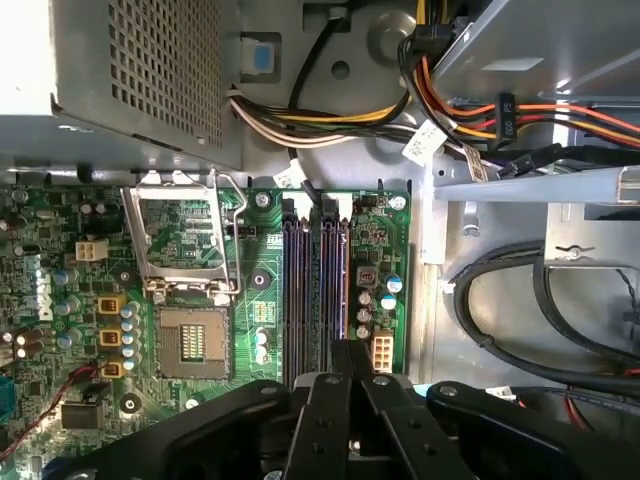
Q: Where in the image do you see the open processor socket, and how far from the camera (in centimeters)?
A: (195, 341), 22 centimeters
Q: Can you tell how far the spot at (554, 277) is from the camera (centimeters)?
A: 22
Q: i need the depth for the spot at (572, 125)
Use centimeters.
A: 19
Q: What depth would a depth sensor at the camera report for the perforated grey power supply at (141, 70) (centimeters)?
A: 10
